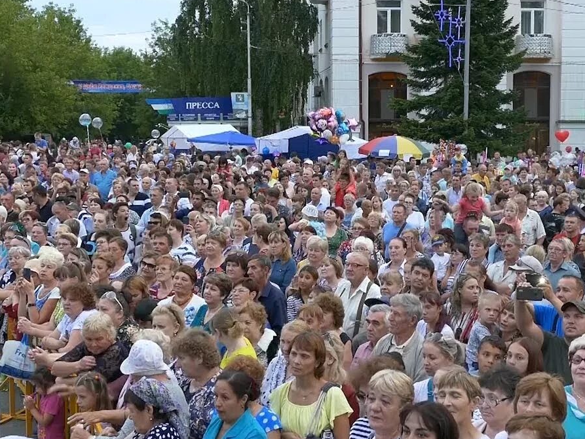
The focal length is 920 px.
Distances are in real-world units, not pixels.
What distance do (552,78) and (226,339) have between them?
40.3 metres

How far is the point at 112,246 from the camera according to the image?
925 centimetres

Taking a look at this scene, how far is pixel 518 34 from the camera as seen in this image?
42.6 meters

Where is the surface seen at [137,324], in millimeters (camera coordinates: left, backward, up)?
(1157, -6943, -783)

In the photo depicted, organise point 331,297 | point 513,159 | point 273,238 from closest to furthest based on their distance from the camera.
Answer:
point 331,297 < point 273,238 < point 513,159

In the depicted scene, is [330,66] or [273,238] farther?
[330,66]

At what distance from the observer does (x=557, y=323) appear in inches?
256

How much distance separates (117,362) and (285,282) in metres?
3.16

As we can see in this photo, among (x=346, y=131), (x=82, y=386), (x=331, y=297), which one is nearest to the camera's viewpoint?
(x=82, y=386)

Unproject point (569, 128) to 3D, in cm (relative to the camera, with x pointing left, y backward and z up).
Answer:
(-1319, -4319, 435)

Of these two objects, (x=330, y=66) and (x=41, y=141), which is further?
(x=330, y=66)

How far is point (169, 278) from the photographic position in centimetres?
809

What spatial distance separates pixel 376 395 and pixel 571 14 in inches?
1618

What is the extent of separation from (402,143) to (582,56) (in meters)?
20.8

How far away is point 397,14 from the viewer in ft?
141

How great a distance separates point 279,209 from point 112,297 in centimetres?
700

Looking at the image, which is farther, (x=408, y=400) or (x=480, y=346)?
(x=480, y=346)

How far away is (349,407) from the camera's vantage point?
5.15m

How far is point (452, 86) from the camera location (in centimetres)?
3255

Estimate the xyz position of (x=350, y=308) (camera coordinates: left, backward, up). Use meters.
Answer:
(-0.48, -7.65, -0.74)

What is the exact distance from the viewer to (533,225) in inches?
439

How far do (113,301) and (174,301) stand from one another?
896 mm

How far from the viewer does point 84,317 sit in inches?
273
